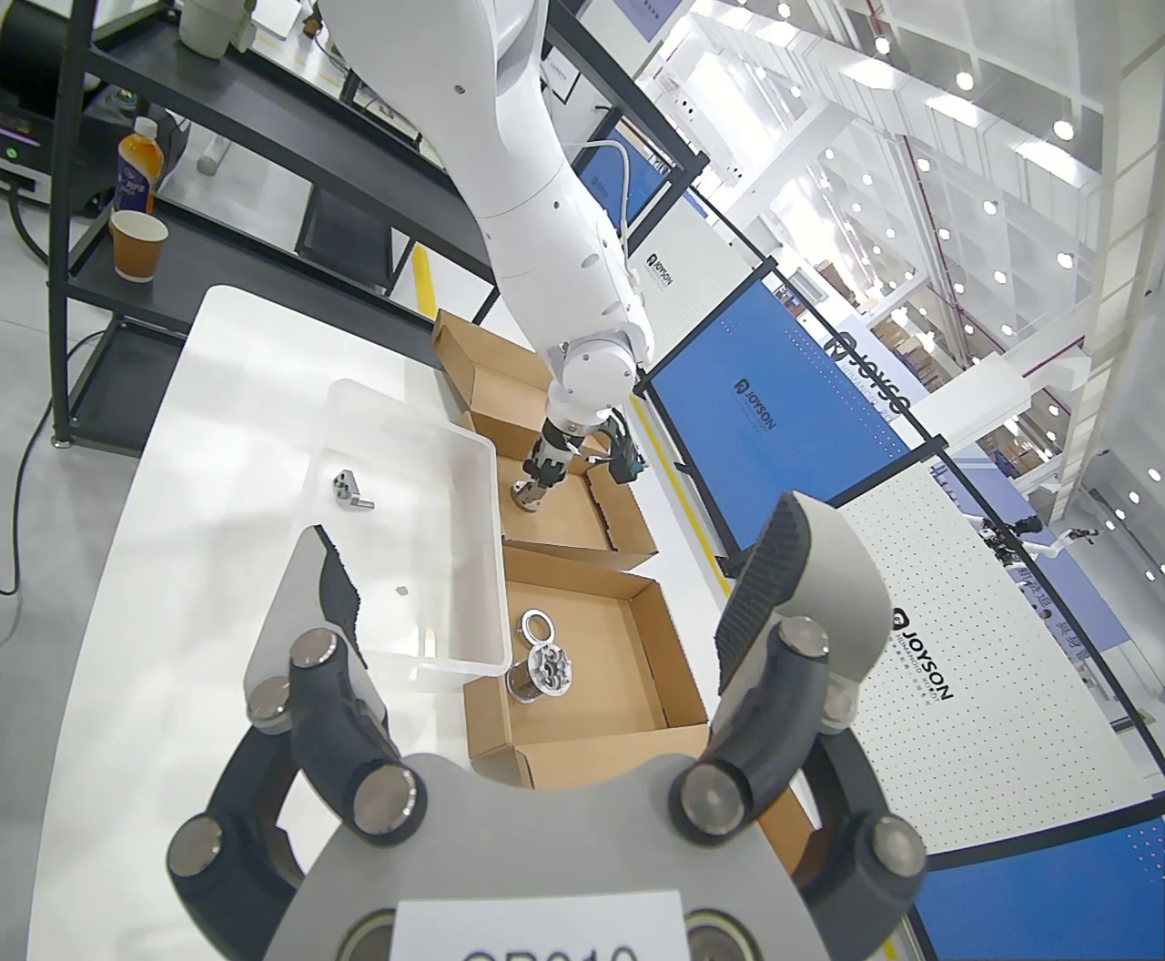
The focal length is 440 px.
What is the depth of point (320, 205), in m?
1.65
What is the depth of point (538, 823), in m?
0.06
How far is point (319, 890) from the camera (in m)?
0.05
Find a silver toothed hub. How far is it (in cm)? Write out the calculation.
Position in the image: (543, 672)
Edge pixels: (532, 648), (543, 695)
Size in the image = √((543 − 532)² + (695 − 648)²) = 48 px
True size ≈ 4.9 cm
Depth = focal length × true size ÷ size in the image = 440 × 4.9 ÷ 48 = 44.9 cm
